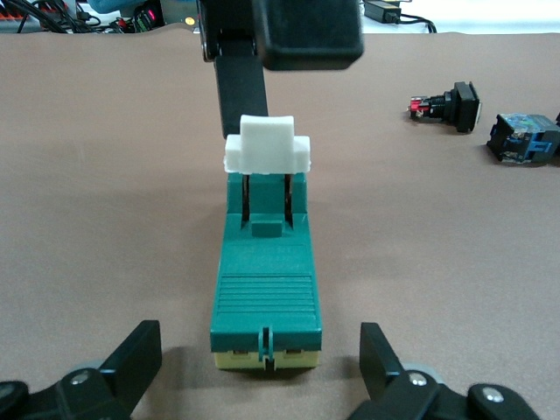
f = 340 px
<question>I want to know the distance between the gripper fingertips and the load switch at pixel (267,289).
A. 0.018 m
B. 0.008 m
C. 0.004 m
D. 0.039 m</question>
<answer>D</answer>
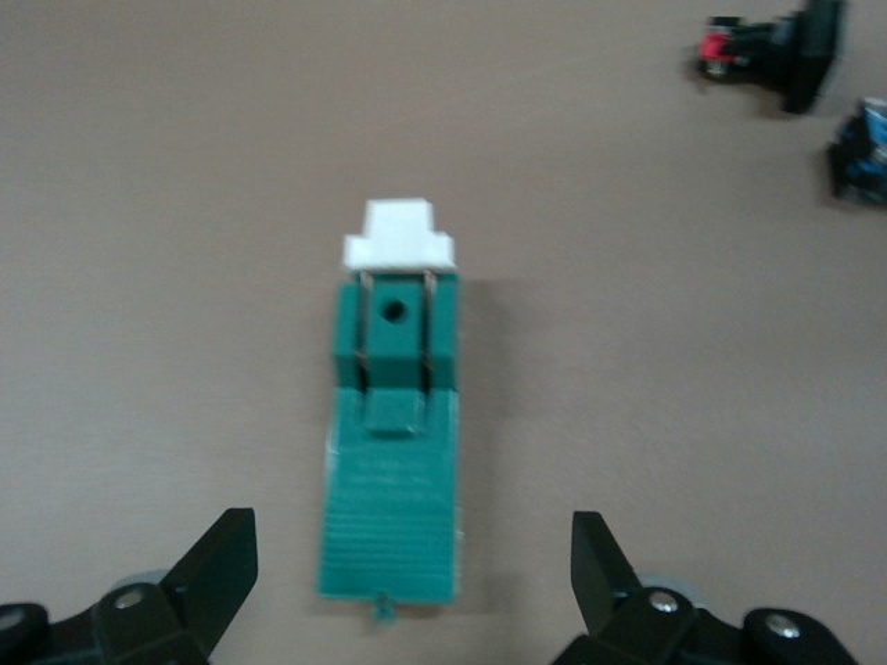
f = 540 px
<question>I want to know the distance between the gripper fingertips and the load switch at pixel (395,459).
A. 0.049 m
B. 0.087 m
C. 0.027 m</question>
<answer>C</answer>
